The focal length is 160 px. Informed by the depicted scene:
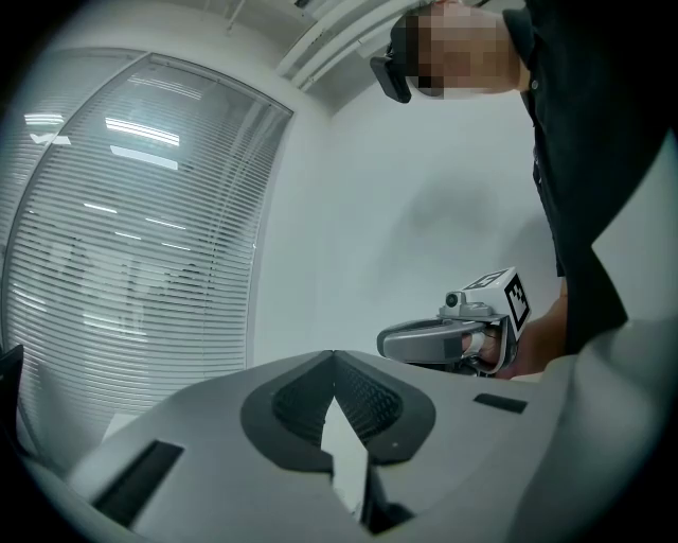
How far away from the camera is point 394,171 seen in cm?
55.5

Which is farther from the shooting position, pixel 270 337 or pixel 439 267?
pixel 270 337

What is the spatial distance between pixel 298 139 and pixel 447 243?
1018mm

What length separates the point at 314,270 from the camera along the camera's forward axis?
31.73 inches

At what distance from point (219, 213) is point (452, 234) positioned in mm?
825

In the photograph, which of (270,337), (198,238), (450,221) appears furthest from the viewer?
(270,337)

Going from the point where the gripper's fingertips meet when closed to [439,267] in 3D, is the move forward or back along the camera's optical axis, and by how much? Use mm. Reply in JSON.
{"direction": "forward", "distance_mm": 298}

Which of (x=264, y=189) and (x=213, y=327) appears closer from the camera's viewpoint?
(x=213, y=327)

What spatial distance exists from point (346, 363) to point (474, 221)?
0.490 meters

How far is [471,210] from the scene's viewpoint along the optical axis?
0.354 metres

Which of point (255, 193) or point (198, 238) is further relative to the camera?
point (255, 193)

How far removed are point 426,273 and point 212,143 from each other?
1.014m

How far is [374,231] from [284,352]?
634 mm

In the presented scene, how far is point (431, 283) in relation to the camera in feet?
1.366

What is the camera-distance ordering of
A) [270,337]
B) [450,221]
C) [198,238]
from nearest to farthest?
[450,221], [198,238], [270,337]

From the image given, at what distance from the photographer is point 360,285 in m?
0.592

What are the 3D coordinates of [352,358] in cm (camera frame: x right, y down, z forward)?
(0.9, 5.4, 9.2)

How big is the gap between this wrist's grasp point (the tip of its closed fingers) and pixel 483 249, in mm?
440

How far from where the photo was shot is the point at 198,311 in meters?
0.454

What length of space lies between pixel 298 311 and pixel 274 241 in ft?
1.113

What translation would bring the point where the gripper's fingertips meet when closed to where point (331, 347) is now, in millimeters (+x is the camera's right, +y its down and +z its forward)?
(-40, 266, 530)

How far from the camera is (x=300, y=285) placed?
752 millimetres

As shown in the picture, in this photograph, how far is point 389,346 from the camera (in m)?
0.124

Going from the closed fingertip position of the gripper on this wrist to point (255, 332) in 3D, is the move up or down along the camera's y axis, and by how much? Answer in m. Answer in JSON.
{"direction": "down", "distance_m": 0.190}

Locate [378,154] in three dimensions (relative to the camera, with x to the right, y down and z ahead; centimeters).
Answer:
(18.5, -54.2, 62.6)

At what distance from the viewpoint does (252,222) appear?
2.094 feet

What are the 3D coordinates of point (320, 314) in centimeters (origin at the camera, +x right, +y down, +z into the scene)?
(-8.4, 19.6, 72.3)
